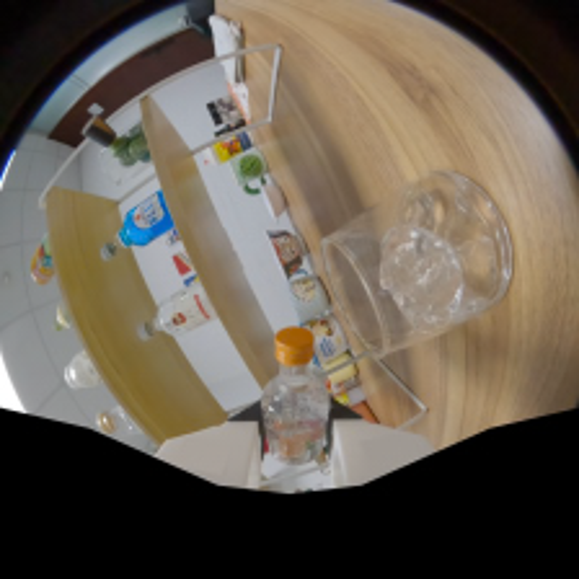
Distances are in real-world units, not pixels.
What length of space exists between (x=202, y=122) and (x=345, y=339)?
235.1 centimetres

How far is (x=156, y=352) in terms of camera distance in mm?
290

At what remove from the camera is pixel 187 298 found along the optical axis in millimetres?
181

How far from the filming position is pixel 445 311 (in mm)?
73

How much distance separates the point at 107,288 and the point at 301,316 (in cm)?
46.3

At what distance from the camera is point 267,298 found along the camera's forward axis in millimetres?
2073

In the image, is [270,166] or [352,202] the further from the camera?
[270,166]

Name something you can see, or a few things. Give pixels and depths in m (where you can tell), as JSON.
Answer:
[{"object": "ice-filled glass", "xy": [432, 264]}, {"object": "orange-capped bottle", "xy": [295, 407], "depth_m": 0.099}, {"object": "wooden counter", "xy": [389, 117], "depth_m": 0.099}, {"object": "white shelves", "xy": [169, 259], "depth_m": 1.898}]

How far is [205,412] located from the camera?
1.095 ft

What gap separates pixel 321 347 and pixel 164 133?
0.577m

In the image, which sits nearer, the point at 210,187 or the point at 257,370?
the point at 257,370

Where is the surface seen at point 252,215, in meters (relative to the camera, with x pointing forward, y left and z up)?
(1.918, 0.335, 0.671)

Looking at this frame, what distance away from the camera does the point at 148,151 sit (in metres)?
0.147

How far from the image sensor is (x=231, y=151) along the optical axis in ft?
1.741

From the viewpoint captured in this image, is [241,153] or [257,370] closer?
[257,370]

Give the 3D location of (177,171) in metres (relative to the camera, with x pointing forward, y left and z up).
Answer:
(0.169, 0.104, 0.111)

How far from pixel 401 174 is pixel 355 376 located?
26.22 inches

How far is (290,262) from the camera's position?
558mm
